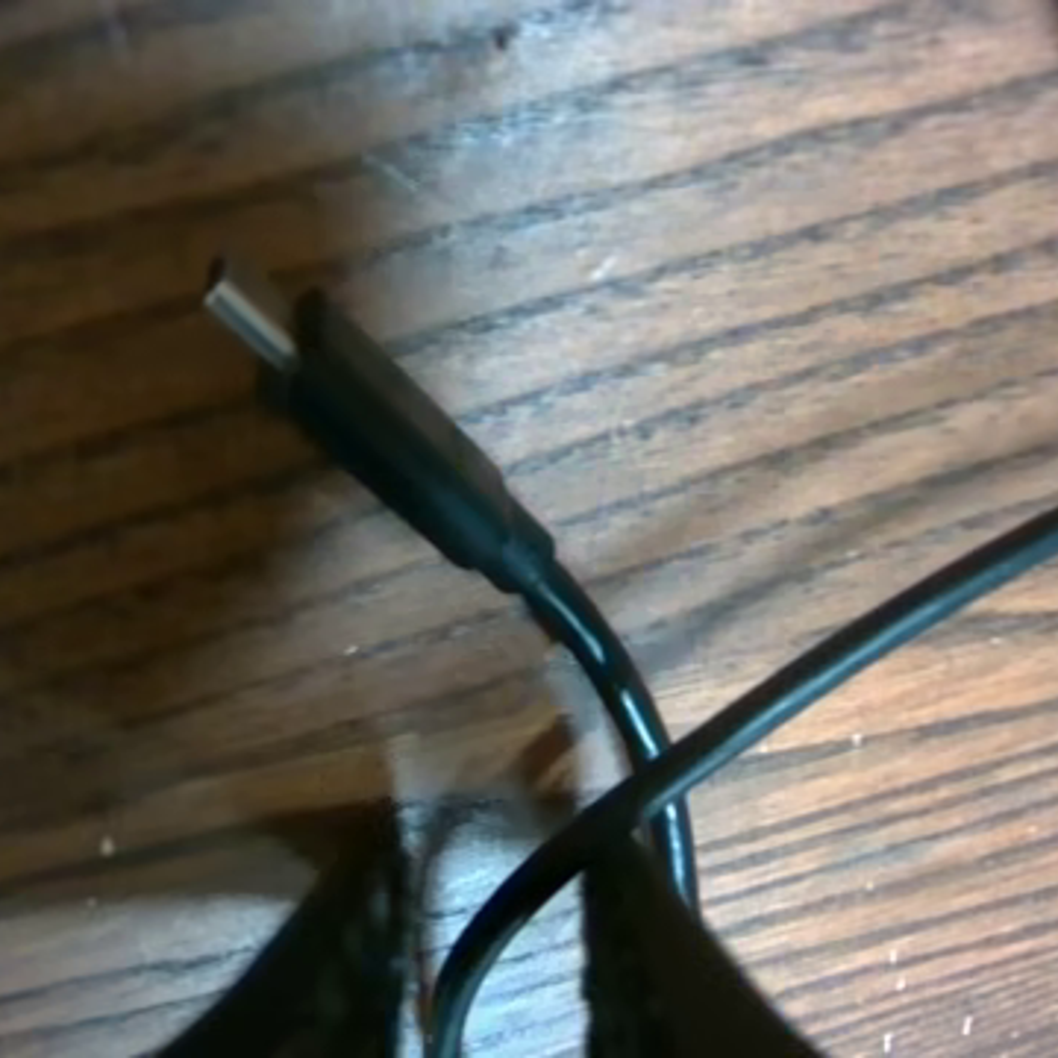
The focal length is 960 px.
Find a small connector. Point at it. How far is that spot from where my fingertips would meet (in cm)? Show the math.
Where the fingertips would meet: at (496, 867), depth ≈ 9.5 cm
Small connector: at (342, 386), depth ≈ 7.2 cm
Ahead = object depth − fingertip depth = 7.2 − 9.5 = -2.3 cm
Right of the fingertips ≈ -1.1 cm
Down from the fingertips ≈ -4.4 cm
Distance = √(ahead² + right² + down²) = √((-2.3)² + (-1.1)² + (-4.4)²) = 5.1 cm
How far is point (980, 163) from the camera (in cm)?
8.9
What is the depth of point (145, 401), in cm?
7.6
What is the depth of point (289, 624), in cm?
8.6
